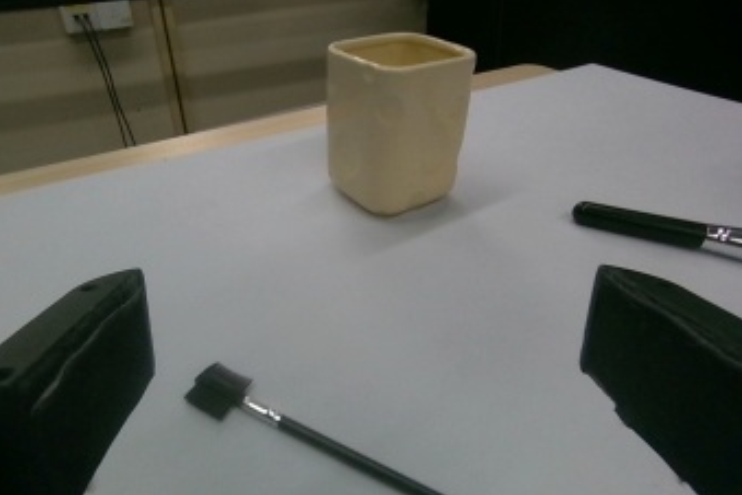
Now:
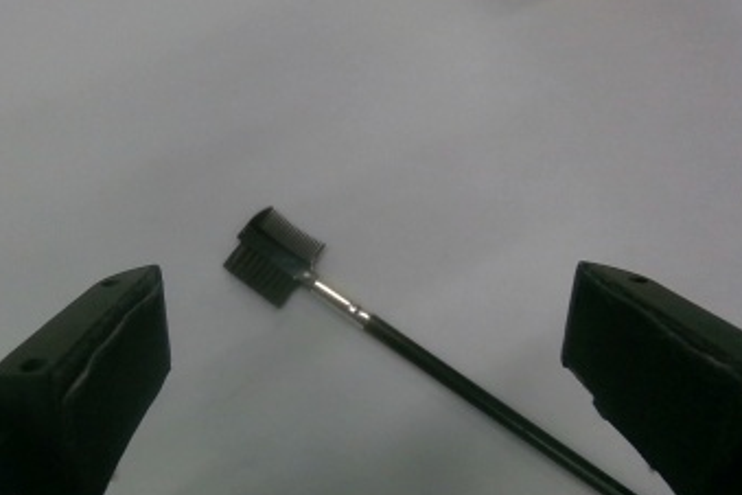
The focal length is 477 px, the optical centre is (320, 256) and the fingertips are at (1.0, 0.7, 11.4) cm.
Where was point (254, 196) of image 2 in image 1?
[208, 357]
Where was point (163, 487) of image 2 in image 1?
out of view
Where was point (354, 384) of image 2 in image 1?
[271, 465]
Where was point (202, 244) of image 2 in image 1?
[170, 385]
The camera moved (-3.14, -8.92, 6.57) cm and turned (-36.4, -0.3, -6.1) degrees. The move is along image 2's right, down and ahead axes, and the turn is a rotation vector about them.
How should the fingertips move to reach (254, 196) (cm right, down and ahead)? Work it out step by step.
Match in image 1: (208, 357)
Lens distortion: small
Without the rotation = (208, 357) rotated by (36.4, 0.3, 6.1) degrees = (208, 26)
Shift in y = 26 - 196 = -170 px
Pixels from centre = 26 - 256 = -230 px
Depth = (focal length × move down - pixels from centre × move ahead) / shift = (477 × (-8.92) - (-230) × 6.57) / (-170) = (-4254.84 - (-1511.1)) / (-170) = -2743.74 / (-170) = 16.1 cm
Right of the camera = (x - centre x) × depth / focal length = (254 - 320) × 16.1 / 477 = -2.2 cm
Down from the camera = (y - centre y) × depth / focal length = (196 - 256) × 16.1 / 477 = -2.0 cm
Offset = (right, down, depth) - fingertips = (-2.2, -2.0, 16.1) - (1.0, 0.7, 11.4) = (-3.2, -2.7, 4.7) cm
If I closed now, would that point be between the fingertips? no
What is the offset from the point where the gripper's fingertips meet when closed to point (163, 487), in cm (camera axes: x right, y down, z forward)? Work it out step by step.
Match in image 1: out of view, so can't triangulate
Depth ≈ 13.6 cm
Right of the camera = (x - centre x) × depth / focal length = (163 - 320) × 13.6 / 477 = -4.5 cm
Down from the camera = (y - centre y) × depth / focal length = (487 - 256) × 13.6 / 477 = 6.6 cm
Offset = (right, down, depth) - fingertips = (-4.5, 6.6, 13.6) - (1.0, 0.7, 11.4) = (-5.5, 5.9, 2.2) cm
If I closed now, would that point be between the fingertips? no
